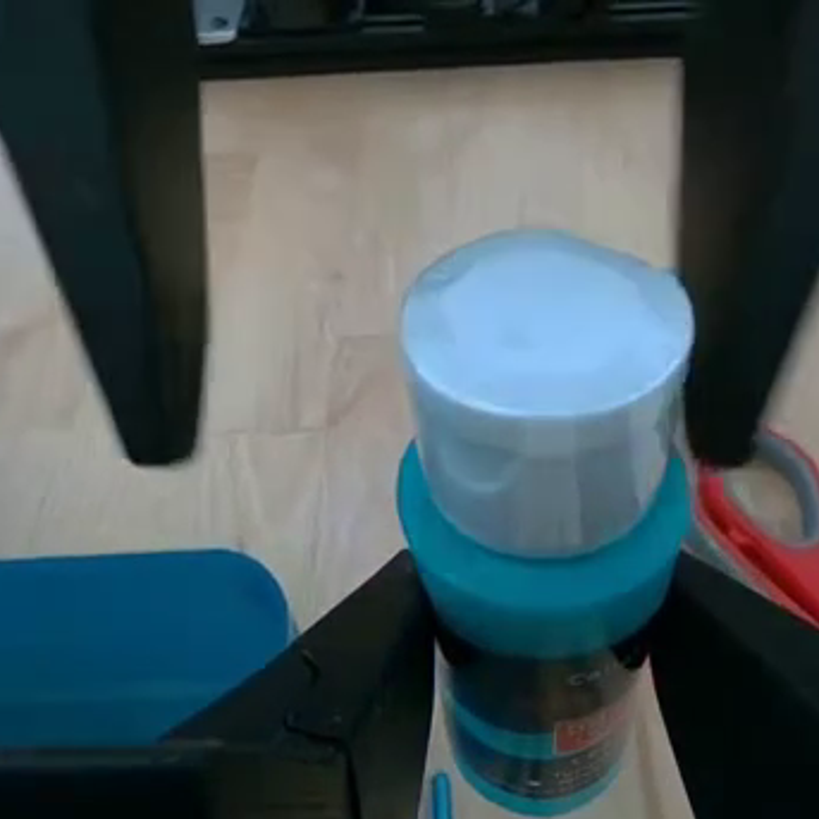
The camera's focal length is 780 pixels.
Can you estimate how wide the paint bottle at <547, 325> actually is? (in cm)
2.9 cm
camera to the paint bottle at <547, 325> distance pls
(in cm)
6.7 cm
